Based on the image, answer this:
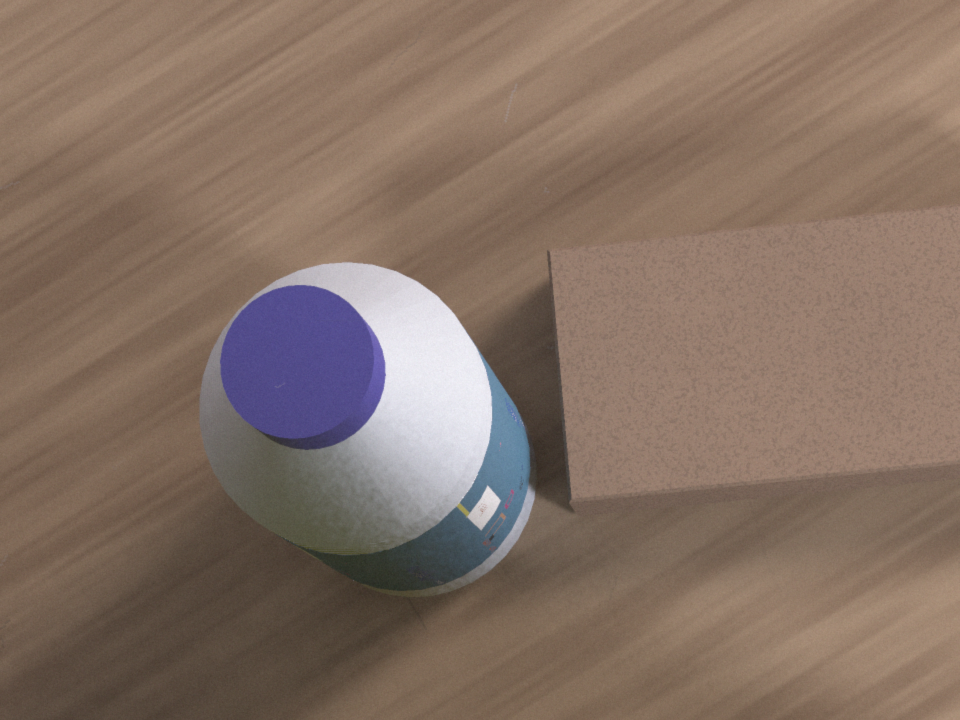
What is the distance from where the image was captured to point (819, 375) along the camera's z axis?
1.854 feet

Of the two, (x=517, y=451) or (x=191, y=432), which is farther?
(x=191, y=432)

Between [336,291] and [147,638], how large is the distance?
14.7 cm

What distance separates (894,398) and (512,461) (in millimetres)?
91

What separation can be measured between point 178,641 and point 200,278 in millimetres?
93

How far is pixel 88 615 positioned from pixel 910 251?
8.71 inches

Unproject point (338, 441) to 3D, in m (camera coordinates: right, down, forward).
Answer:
(-0.027, 0.016, 0.468)

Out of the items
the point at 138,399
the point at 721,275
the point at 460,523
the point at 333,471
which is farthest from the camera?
the point at 138,399

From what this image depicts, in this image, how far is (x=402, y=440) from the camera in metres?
0.482

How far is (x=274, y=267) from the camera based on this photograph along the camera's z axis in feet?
2.016

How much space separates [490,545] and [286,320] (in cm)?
12.3

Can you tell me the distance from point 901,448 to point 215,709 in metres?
0.179

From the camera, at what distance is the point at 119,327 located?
2.024 ft

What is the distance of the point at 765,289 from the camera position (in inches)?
22.48

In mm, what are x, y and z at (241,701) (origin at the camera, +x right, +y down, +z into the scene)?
(-59, 84, 593)

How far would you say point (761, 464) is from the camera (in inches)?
22.15

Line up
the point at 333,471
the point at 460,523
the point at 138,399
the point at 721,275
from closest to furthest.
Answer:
the point at 333,471
the point at 460,523
the point at 721,275
the point at 138,399

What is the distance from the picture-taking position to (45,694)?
600mm

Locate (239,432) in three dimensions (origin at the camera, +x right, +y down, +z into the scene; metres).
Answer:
(-0.048, 0.015, 0.486)

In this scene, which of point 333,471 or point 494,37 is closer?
point 333,471

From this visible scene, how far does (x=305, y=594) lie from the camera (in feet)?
1.956

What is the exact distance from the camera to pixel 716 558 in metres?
0.584
